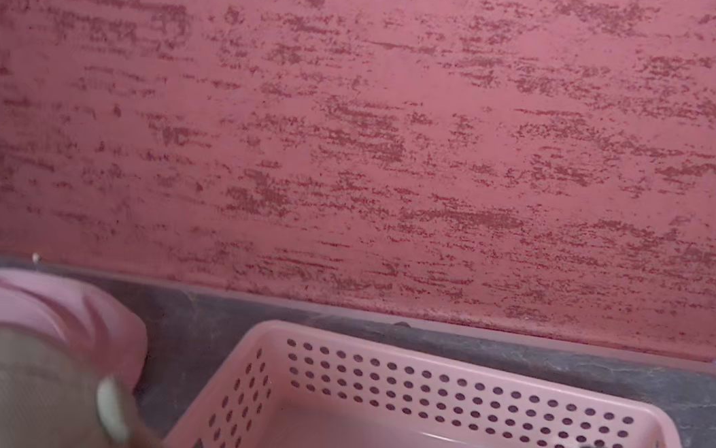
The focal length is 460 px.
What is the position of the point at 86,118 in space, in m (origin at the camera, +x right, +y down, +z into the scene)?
(-0.262, -0.100, 0.535)

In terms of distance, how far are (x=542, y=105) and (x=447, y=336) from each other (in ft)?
0.816

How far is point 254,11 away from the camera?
1.378 ft

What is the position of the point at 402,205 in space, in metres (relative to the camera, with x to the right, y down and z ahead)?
(0.049, -0.018, 0.476)

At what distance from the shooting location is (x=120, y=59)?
485 mm

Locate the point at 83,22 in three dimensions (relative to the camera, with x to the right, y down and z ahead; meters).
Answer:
(-0.237, -0.169, 0.478)

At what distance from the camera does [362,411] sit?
42.0 centimetres

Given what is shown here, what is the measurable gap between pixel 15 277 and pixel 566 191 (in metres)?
0.478

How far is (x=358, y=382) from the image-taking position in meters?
0.406

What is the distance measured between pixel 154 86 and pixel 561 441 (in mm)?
479

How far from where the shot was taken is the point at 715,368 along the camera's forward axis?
43.0 cm

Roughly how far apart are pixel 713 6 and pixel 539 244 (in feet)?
0.814

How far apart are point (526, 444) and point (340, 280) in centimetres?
26.8

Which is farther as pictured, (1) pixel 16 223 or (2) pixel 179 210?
(1) pixel 16 223

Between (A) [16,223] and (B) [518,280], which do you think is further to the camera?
(A) [16,223]

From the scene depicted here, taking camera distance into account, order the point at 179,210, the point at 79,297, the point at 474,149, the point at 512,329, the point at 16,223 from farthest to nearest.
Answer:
1. the point at 16,223
2. the point at 179,210
3. the point at 512,329
4. the point at 79,297
5. the point at 474,149

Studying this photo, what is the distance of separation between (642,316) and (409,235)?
0.907ft

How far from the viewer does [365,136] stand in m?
0.448

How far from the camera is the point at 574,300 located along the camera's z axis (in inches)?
18.68

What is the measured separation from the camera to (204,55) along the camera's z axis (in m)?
0.457

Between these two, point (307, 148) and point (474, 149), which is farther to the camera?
point (307, 148)

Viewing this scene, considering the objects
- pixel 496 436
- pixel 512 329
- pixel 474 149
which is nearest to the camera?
pixel 496 436

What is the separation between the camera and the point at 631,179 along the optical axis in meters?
0.387
